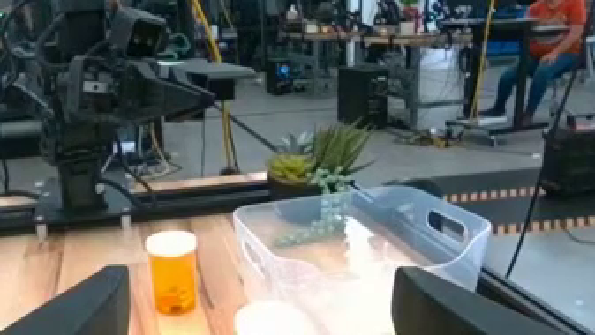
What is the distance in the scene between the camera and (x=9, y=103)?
860 mm

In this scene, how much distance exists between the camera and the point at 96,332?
0.258ft

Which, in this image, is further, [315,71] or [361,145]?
[315,71]

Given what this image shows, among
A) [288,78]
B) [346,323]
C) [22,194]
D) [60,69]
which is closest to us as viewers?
[346,323]

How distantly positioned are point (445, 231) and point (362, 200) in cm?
9.1

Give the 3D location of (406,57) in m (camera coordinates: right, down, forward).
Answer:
(0.947, -0.976, 5.327)

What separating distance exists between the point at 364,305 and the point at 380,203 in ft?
0.547

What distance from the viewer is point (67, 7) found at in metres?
0.583

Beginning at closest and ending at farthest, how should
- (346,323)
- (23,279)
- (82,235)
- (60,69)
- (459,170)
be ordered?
(346,323) → (23,279) → (60,69) → (82,235) → (459,170)

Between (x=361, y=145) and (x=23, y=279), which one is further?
(x=361, y=145)

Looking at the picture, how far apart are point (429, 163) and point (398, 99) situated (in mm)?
1385

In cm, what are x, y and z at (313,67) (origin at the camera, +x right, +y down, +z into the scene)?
(13.6, -99.9, 589.2)

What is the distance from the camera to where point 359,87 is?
541.2cm

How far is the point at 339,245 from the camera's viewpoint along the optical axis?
644 millimetres

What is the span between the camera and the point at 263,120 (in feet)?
17.620

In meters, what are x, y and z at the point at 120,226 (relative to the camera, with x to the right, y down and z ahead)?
(-0.228, 0.076, 0.713)

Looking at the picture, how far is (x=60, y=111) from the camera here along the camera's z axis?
65.0 centimetres

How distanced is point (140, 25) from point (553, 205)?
3312 mm

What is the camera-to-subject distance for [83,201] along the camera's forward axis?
70.6cm

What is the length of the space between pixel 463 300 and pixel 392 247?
529 mm

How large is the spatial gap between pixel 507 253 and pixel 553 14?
2.549m

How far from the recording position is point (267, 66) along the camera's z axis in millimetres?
5763

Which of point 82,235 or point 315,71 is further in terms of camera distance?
point 315,71
